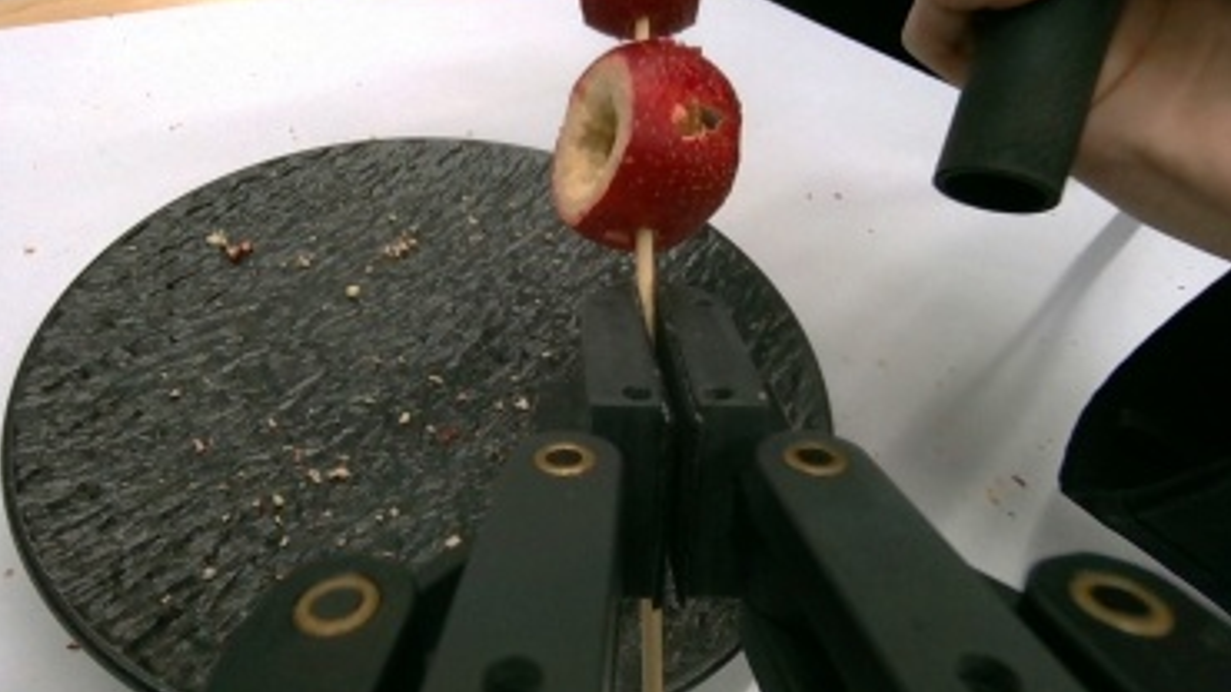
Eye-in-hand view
Q1. Is the part of the black plate located at x=271, y=404 lost if only the right half of the frame is kept?
Options: yes | no
A1. yes

Q2. If the camera pans left, does the black plate located at x=271, y=404 leave the frame later or earlier than whatever is at the centre right now?
Options: later | earlier
A2. later

